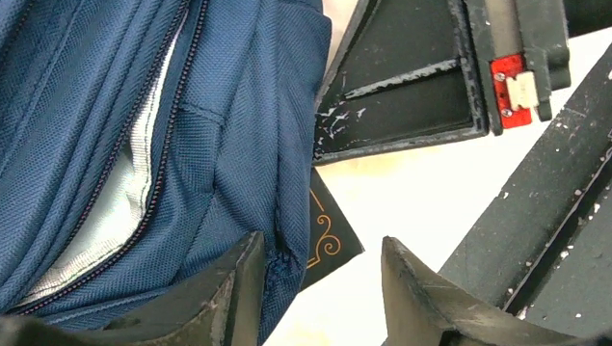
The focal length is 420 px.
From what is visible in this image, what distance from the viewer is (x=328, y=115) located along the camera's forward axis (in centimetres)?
16.5

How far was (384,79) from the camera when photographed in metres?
0.15

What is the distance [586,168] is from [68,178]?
0.24 m

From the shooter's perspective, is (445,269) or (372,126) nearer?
(372,126)

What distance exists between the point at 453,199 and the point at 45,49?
0.17 metres

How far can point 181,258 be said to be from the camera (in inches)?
5.85

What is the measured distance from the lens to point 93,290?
0.14m

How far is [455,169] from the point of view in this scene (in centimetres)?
19.9

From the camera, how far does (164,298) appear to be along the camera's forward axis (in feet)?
0.30

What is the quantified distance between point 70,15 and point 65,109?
3.1 cm

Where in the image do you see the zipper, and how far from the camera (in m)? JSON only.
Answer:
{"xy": [158, 154], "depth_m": 0.147}

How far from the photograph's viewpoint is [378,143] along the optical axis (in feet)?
0.51

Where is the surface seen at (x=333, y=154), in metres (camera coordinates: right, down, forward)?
(0.011, -0.007, 0.167)

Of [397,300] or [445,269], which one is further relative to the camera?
[445,269]

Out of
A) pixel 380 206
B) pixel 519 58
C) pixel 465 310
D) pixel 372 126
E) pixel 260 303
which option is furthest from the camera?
pixel 380 206

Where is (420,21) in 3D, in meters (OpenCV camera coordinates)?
(0.039, -0.051, 0.141)

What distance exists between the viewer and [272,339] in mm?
176

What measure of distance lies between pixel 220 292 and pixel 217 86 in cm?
7.7

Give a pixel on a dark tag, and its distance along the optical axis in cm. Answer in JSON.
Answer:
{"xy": [331, 238], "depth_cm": 17.9}
